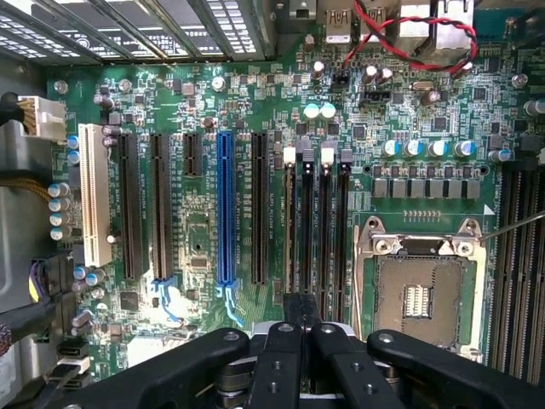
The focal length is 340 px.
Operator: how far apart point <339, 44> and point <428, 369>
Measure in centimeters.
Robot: roughly 15.8 centimeters
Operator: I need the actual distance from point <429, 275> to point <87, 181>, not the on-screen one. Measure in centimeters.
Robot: About 21.0 centimeters apart.
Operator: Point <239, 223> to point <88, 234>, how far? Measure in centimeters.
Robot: They're about 9.0 centimeters apart.
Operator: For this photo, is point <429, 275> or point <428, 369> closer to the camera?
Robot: It's point <428, 369>.
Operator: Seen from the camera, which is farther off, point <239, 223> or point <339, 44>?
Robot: Point <239, 223> is further.
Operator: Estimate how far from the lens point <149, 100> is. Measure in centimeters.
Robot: Its depth is about 20.2 centimeters.
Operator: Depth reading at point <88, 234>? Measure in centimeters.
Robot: Close to 19.8 centimeters.
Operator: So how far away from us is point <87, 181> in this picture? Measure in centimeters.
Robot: 19.5 centimeters, roughly.
